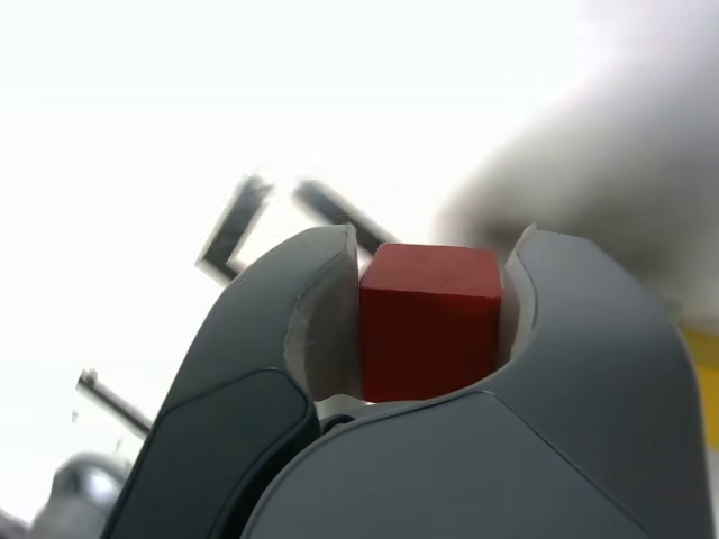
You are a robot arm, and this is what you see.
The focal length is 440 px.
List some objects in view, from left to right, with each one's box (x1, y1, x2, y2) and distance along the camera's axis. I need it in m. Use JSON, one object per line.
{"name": "metal rod", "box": [76, 371, 153, 438], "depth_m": 0.372}
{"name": "metal rod", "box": [294, 181, 399, 255], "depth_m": 0.251}

